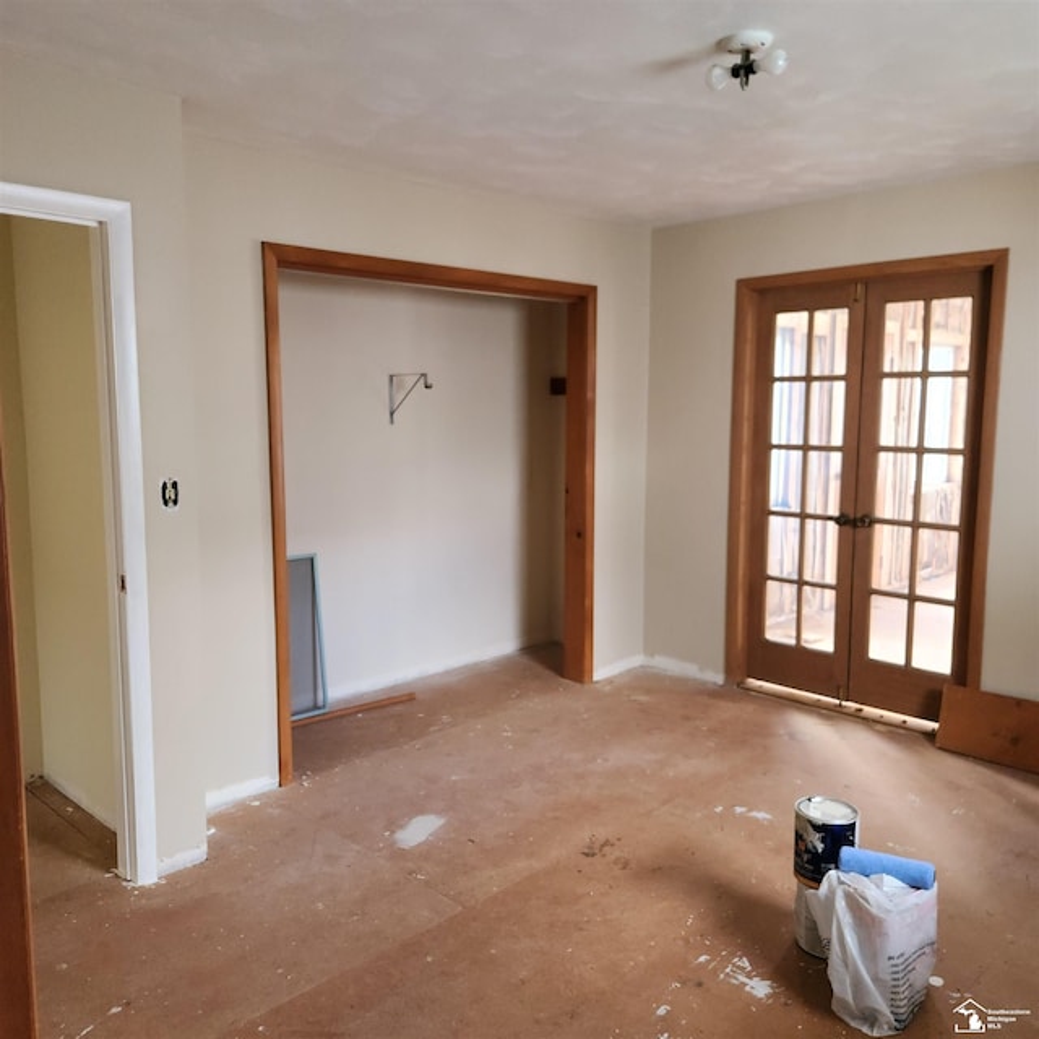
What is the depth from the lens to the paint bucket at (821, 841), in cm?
251.4
